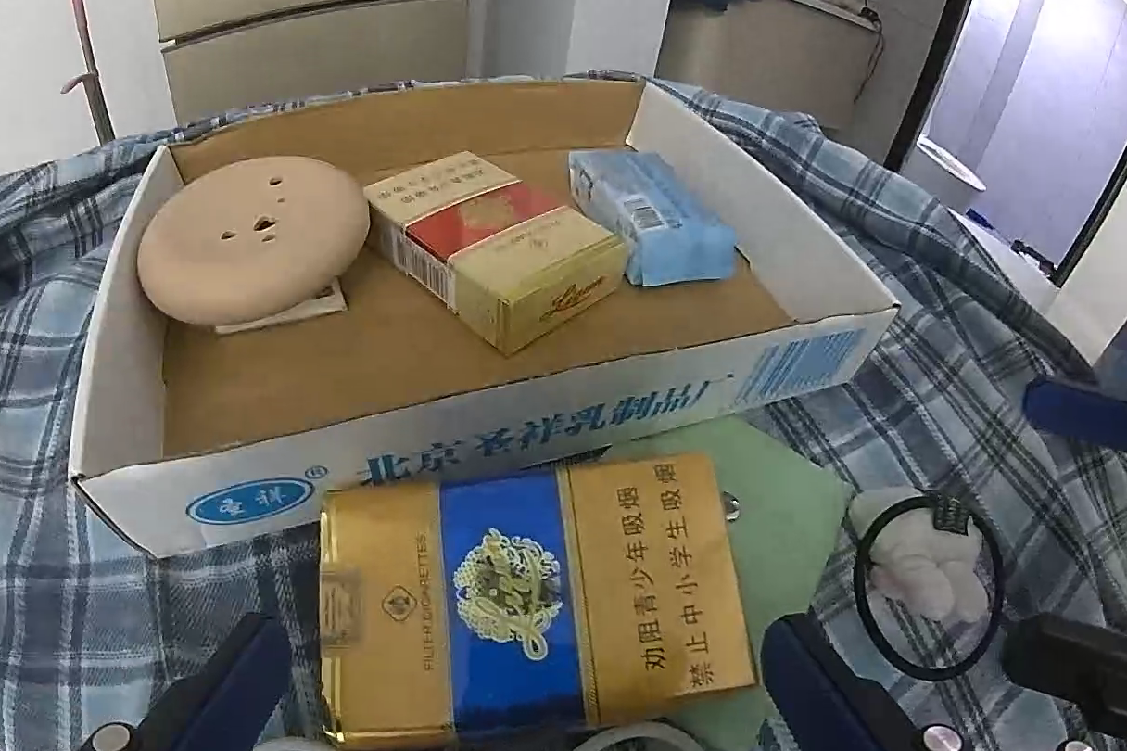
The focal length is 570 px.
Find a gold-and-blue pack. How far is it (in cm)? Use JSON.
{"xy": [576, 595], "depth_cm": 10.8}
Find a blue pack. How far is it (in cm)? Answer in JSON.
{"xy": [632, 193], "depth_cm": 20.4}
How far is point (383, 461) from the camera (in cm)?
12.7
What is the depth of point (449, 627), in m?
0.107
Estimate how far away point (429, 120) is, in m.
0.233
